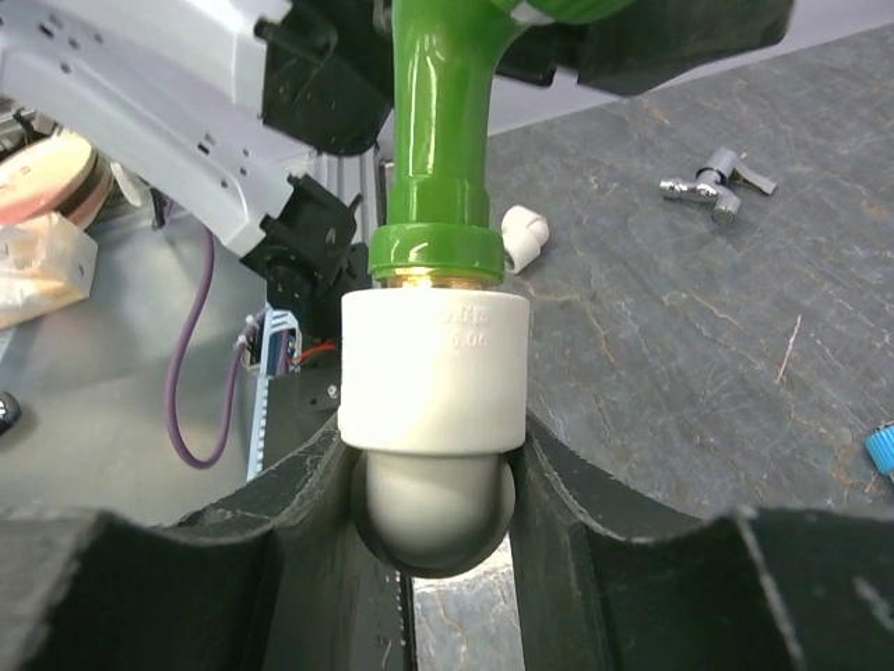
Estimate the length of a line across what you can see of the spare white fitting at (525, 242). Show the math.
Real size ≈ 5.9 cm
Endpoints: (525, 207), (525, 266)
Size in pixels = 266 - 207 = 59 px
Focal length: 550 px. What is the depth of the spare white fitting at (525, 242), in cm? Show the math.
Distance from the camera = focal length × real size / size in pixels = 550 × 5.9 / 59 = 55.0 cm
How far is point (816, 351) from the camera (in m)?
0.408
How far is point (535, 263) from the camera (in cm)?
52.6
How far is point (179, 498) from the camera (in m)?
0.463
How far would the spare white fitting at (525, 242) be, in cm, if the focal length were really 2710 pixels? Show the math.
Distance from the camera = focal length × real size / size in pixels = 2710 × 5.9 / 59 = 271.0 cm
